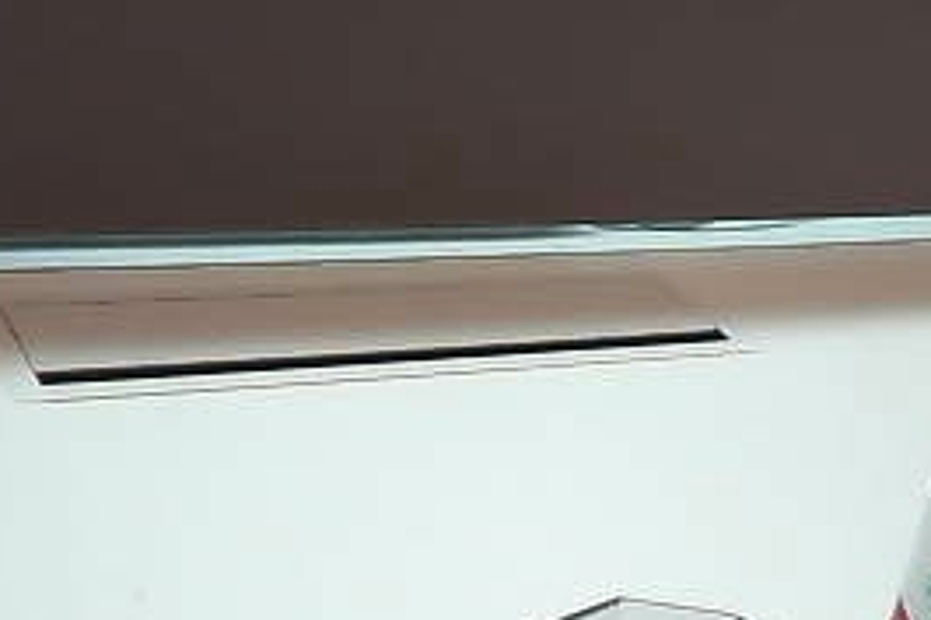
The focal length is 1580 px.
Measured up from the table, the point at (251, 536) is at 0 inches.
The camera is 13 inches above the table.
